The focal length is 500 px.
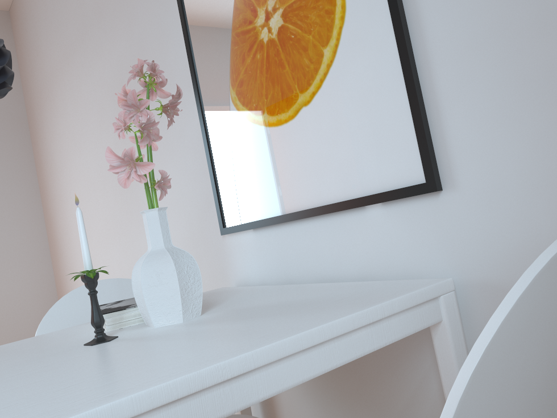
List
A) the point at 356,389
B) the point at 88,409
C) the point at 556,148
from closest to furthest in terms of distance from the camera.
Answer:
the point at 88,409
the point at 556,148
the point at 356,389

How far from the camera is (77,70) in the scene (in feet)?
8.19

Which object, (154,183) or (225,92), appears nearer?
(154,183)

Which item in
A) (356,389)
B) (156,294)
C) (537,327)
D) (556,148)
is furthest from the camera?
(356,389)

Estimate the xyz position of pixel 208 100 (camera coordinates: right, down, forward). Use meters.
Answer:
(-0.22, -0.34, 1.55)

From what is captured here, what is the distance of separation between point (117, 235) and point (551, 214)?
6.37ft

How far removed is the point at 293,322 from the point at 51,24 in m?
2.61

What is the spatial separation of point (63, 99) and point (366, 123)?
218 cm

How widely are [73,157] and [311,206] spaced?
192cm

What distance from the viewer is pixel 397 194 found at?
1.03m

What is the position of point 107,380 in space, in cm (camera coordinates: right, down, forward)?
(-22, 22, 65)

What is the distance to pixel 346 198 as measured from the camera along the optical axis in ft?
3.76

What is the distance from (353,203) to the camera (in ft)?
3.69

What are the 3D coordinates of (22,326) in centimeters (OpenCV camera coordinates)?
(-165, 76, 322)

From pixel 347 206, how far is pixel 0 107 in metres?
3.05

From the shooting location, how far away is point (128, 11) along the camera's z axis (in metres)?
1.94

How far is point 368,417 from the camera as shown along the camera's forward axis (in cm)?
120

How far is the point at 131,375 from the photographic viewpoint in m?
0.65

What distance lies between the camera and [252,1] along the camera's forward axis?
132 cm

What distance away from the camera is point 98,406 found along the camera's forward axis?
0.54 meters

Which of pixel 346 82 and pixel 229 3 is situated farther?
pixel 229 3

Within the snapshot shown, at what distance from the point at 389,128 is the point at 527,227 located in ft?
1.07
